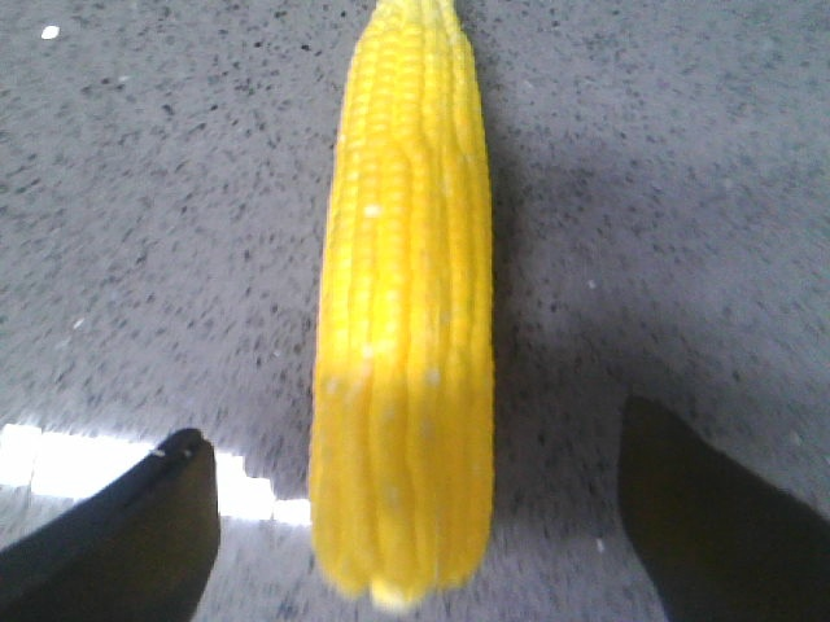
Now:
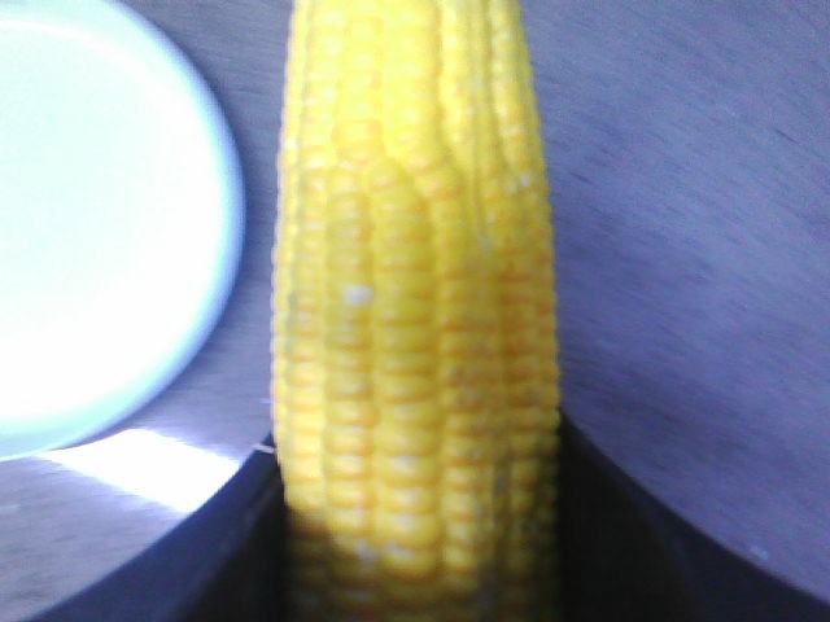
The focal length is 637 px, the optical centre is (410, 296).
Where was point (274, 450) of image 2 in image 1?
moved
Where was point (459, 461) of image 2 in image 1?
moved
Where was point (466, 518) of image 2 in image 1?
moved
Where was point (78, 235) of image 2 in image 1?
out of view
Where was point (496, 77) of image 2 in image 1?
moved
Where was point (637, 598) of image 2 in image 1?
on the gripper
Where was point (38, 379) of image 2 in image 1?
out of view
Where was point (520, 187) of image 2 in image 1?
moved
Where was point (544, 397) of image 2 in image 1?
moved
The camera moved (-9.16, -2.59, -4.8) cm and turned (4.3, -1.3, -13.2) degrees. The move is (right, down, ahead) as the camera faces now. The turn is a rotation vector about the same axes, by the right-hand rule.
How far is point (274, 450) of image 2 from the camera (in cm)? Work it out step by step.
In image 1: it moved, so can't triangulate
Depth ≈ 9.6 cm
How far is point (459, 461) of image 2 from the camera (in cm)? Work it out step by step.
In image 1: it moved, so can't triangulate
Depth ≈ 8.2 cm
